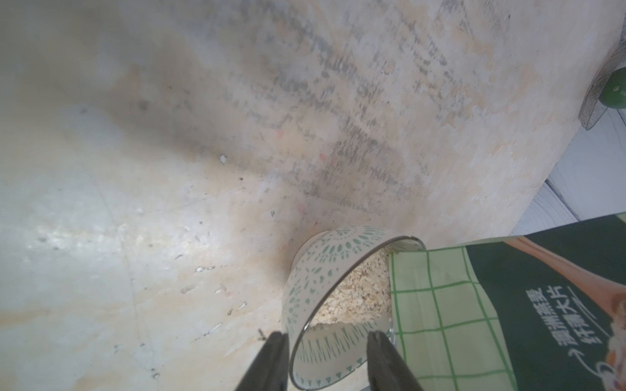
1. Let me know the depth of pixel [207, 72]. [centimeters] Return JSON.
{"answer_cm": 10.4}
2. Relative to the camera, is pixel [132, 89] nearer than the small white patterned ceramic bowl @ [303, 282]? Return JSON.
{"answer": true}
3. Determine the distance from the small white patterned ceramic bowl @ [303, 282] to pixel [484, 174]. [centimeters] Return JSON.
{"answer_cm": 31.0}
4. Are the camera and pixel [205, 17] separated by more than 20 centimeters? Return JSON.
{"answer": false}
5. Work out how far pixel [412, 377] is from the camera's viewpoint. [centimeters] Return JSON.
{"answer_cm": 6.6}
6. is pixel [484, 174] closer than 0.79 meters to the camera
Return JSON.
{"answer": true}
